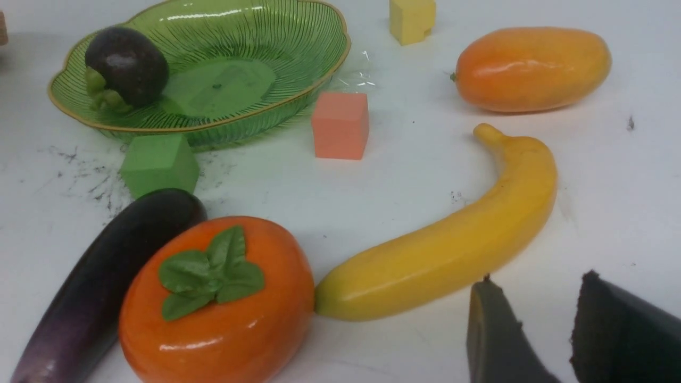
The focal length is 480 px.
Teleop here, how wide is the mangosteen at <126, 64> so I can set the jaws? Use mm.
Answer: 66
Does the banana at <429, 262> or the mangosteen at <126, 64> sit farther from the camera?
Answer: mangosteen
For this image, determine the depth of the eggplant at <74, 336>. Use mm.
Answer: 226
